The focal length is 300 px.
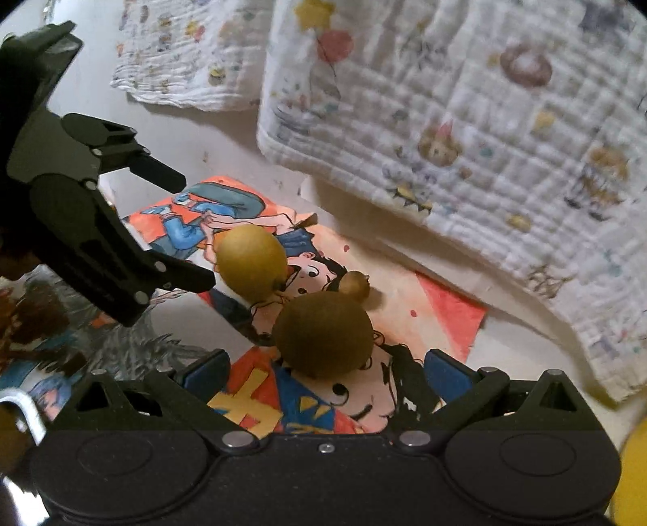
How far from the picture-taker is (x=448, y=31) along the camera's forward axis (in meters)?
0.14

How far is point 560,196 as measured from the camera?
0.15 meters

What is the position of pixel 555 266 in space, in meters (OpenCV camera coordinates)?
(0.167, -0.009, 0.175)

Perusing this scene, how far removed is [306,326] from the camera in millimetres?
185

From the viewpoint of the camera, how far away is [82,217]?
105 millimetres

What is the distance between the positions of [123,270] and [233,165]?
0.29 metres

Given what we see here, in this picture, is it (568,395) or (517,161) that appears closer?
(568,395)

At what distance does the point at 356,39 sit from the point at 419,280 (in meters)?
0.21

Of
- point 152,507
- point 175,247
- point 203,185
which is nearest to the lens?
point 152,507

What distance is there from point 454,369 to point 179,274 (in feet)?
0.48

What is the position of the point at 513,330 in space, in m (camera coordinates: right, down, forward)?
(0.174, 0.048, 0.241)

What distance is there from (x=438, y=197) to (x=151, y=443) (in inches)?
8.64

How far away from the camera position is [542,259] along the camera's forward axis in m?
0.18

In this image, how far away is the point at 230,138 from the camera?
13.36 inches

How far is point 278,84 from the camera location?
181 millimetres

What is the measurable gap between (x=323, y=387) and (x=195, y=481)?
0.16 m

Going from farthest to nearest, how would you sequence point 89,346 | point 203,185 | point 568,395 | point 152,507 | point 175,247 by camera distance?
point 203,185 > point 175,247 > point 89,346 > point 568,395 > point 152,507

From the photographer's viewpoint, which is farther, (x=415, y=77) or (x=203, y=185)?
(x=203, y=185)

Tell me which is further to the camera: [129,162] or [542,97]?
[129,162]

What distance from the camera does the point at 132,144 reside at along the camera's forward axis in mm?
178

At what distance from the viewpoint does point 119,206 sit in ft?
2.36

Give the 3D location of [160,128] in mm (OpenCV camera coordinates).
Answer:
(-288, -261, 419)

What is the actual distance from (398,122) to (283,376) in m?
0.19
